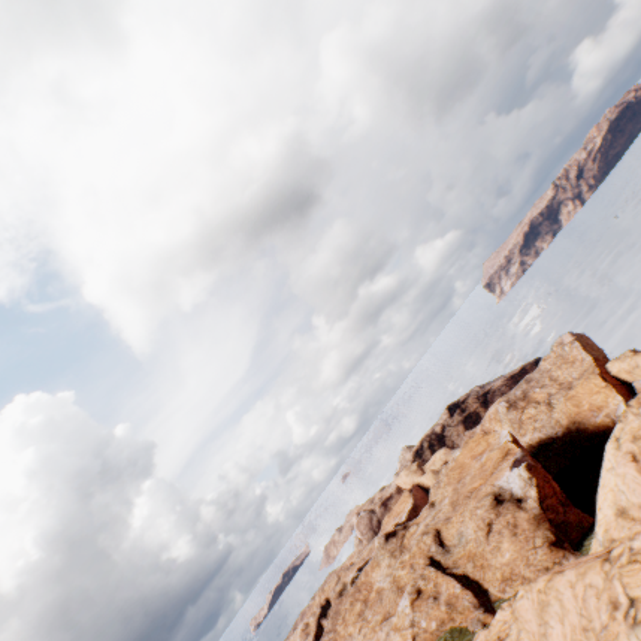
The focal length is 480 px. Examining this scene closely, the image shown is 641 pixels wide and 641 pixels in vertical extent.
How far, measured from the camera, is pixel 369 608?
53.9 m

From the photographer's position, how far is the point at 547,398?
223ft

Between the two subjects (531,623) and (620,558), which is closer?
(620,558)

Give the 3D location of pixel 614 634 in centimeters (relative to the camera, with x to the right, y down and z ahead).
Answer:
(1097, 1196, 1814)

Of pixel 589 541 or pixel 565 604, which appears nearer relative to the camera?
pixel 565 604

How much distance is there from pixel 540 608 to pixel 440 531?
24049 millimetres

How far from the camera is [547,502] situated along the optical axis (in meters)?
37.1

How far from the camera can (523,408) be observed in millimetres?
71223

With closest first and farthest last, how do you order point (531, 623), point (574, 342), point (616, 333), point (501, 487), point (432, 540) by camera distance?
point (531, 623) → point (501, 487) → point (432, 540) → point (574, 342) → point (616, 333)

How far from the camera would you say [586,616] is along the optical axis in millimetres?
20076

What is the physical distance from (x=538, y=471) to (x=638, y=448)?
14788 millimetres

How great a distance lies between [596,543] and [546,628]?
6.13 meters

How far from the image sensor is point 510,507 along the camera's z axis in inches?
1512

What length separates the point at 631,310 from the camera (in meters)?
82.4

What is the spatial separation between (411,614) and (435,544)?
7765 millimetres

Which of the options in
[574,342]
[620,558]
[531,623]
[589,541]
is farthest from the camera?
[574,342]

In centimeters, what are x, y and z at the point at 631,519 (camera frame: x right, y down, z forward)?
(1510, 1000, 2442)

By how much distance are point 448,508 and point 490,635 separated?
25894 mm

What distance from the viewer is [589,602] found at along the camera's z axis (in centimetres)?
2014

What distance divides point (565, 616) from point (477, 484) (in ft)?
99.5

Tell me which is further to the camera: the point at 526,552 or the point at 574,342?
the point at 574,342

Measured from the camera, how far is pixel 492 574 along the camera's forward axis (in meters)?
37.0

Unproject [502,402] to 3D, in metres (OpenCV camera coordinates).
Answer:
(26.55, 12.91, 73.50)
